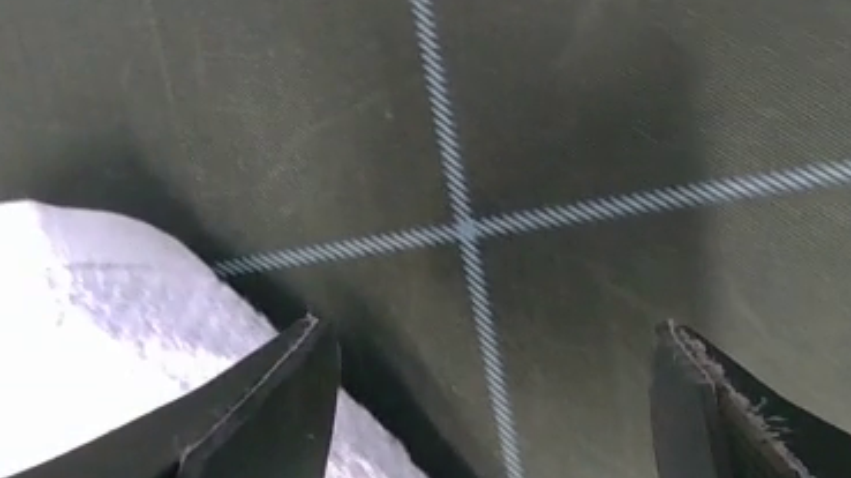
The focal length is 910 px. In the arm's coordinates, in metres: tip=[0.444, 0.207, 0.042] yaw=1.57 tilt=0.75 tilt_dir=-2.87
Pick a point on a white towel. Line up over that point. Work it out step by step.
White towel: pixel (33, 326)
Going straight down, the gripper lands at: (523, 313)
Gap right in the picture: about -0.081 m
Gap up in the picture: about 0.000 m
Picture right, in the arm's axes = (cos(yaw), sin(yaw)) = (cos(1.57), sin(1.57)) = (0.001, 1.000)
Picture up, in the arm's axes = (-sin(yaw), cos(yaw)) = (-1.000, 0.001)
Move = gap right * picture right + gap up * picture up = -0.081 * (0.001, 1.000) + 0.000 * (-1.000, 0.001) = (0.000, -0.081) m
New position = tip + move = (0.444, 0.207) + (0.000, -0.081) = (0.444, 0.126) m
Length of the move = sqrt(0.000^2 + (-0.081)^2) = 0.081 m
Lined up already (within 0.02 m)? 0.081 >= 0.02, so no
